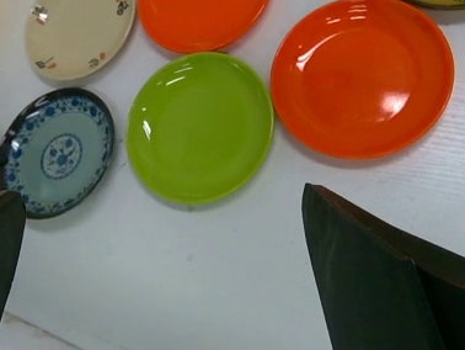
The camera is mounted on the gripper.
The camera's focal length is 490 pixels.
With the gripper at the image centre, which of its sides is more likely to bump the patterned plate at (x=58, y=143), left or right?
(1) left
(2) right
(1) left
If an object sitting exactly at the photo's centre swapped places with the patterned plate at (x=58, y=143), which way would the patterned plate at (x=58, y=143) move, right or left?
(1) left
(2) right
(2) right
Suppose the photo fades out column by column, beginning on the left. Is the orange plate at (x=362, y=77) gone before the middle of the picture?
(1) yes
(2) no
(2) no
